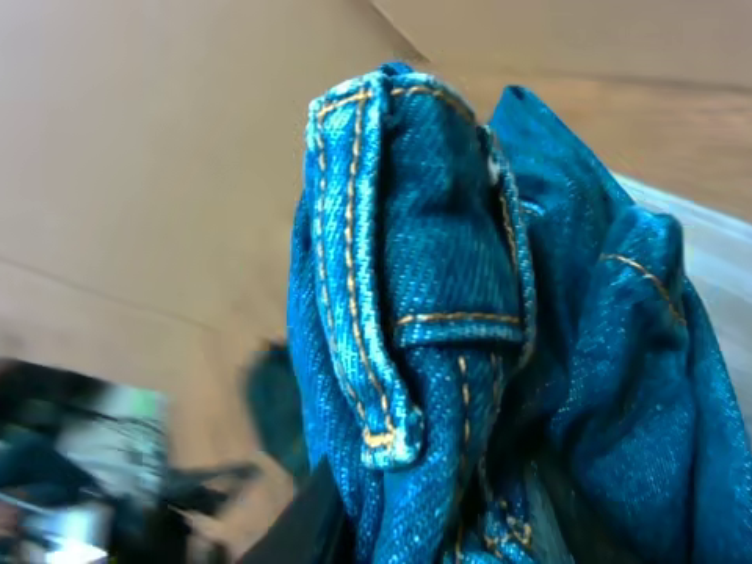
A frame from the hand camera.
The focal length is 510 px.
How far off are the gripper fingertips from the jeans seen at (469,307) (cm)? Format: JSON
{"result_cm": 4.1}

